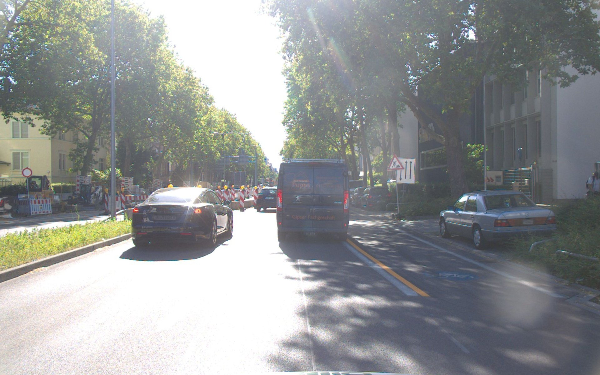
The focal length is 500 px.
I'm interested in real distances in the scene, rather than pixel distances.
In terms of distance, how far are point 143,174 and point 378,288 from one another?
75.1 m

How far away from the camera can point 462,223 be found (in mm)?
14310

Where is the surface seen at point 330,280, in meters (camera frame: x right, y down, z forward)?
(0.43, 1.52, 8.34)

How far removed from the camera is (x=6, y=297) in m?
6.95

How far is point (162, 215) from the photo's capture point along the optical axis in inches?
448

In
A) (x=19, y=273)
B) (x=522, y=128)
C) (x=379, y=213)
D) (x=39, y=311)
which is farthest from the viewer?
(x=522, y=128)

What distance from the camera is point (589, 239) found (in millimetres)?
8891

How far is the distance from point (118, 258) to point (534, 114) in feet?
99.0

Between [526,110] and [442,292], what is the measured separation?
3166 centimetres

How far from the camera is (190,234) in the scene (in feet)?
37.0

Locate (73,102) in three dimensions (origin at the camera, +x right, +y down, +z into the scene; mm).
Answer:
(-22692, -7615, 49506)

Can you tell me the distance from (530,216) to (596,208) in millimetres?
2225

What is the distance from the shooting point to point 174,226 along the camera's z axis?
37.3 feet

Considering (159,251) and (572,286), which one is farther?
(159,251)

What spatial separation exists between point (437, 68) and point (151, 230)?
44.5 feet

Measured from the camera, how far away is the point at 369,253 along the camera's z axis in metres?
11.9

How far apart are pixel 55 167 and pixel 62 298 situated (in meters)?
59.9

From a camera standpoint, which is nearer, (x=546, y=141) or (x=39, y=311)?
(x=39, y=311)

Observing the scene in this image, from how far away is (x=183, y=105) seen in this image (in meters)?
60.9

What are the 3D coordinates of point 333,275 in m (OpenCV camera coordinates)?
(0.51, 1.52, 8.85)

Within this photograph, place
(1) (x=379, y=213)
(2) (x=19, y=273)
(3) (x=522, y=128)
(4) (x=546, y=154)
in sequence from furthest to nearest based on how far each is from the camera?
(3) (x=522, y=128)
(4) (x=546, y=154)
(1) (x=379, y=213)
(2) (x=19, y=273)

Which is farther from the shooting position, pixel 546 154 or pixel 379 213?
pixel 546 154

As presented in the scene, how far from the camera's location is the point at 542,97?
3234 cm
